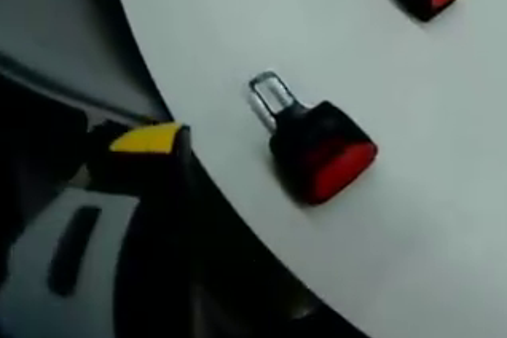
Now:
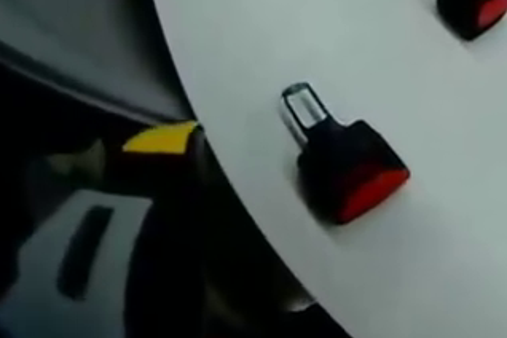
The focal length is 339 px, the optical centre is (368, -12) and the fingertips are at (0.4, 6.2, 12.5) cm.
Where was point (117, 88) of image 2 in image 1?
[97, 90]
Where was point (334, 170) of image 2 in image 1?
[304, 151]
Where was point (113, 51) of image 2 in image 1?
[90, 57]
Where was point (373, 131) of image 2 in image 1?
[339, 111]
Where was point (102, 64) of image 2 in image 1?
[82, 68]
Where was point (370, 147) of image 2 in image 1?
[337, 126]
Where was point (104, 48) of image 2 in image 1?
[81, 54]
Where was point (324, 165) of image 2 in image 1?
[294, 147]
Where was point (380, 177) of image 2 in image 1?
[348, 155]
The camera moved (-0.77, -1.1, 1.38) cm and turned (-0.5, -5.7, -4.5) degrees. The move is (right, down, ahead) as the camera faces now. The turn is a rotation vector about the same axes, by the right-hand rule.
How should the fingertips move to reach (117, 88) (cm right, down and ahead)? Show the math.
In image 1: (97, 90)
Lens distortion: too large to triangulate
Depth by eye ~ 14.1 cm
Right of the camera ~ -13.7 cm
Down from the camera ~ 5.4 cm
From the fingertips = (right, down, depth) - fingertips = (-13.7, 5.4, 14.1) - (0.4, 6.2, 12.5) = (-14.1, -0.8, 1.6) cm
Between the fingers? no
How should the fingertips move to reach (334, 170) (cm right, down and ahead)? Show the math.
In image 1: (304, 151)
Lens distortion: too large to triangulate
Depth by eye ~ 15.9 cm
Right of the camera ~ -1.8 cm
Down from the camera ~ 9.6 cm
From the fingertips = (right, down, depth) - fingertips = (-1.8, 9.6, 15.9) - (0.4, 6.2, 12.5) = (-2.2, 3.4, 3.4) cm
Between the fingers? no
